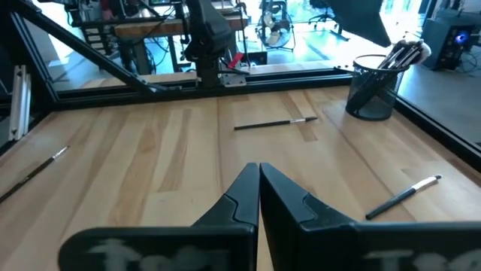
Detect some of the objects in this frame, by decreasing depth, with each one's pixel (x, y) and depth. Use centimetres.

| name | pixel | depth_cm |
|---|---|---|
| metal fan | [274, 28] | 348.2 |
| black computer tower | [447, 39] | 258.7 |
| wooden workbench | [169, 27] | 146.8 |
| black mesh pen holder | [373, 93] | 44.1 |
| wooden workbench | [164, 163] | 38.3 |
| black paintbrush | [399, 198] | 30.0 |

